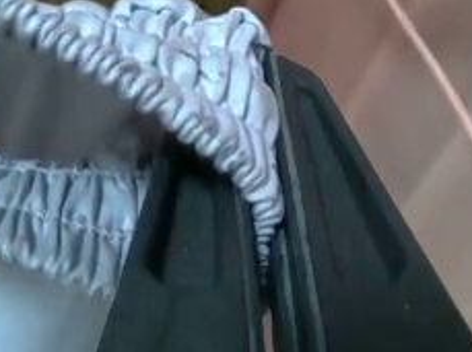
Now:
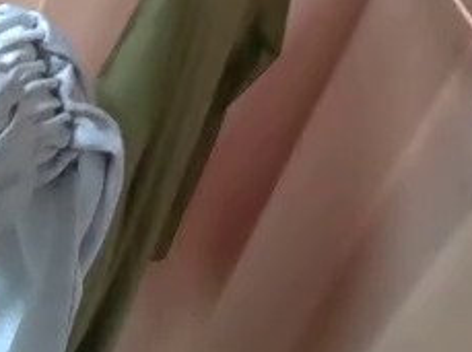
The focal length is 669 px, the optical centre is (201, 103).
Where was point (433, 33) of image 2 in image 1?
[362, 10]
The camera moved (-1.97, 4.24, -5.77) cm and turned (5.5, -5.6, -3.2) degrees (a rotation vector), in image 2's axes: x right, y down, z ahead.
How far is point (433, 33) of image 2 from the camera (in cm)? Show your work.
In image 1: (362, 10)
Lens distortion: small
With the camera's turn undone = (362, 10) rotated by (-5.5, 5.6, 3.2) degrees = (435, 84)
Disparity in y = 84 - 33 = 51 px
Pixels from centre = 84 - 103 = -19 px
Depth = (focal length * move down - pixels from centre * move ahead) / disparity = (669 * 4.24 - (-19) * (-5.77)) / 51 = (2836.56 - 109.63) / 51 = 2726.93 / 51 = 53.5 cm
